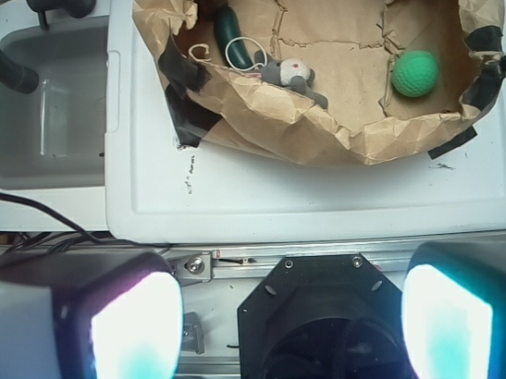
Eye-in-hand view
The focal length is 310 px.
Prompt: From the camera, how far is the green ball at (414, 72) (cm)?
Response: ~27 cm

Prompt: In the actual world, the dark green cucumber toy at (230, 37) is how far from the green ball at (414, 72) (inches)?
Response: ~7 in

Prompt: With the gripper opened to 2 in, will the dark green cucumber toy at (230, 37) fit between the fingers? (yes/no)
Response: yes

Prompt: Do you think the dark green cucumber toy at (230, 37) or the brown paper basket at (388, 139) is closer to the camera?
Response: the brown paper basket

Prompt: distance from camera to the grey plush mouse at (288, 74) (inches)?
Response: ~10 in

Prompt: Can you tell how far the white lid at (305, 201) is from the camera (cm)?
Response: ~29 cm

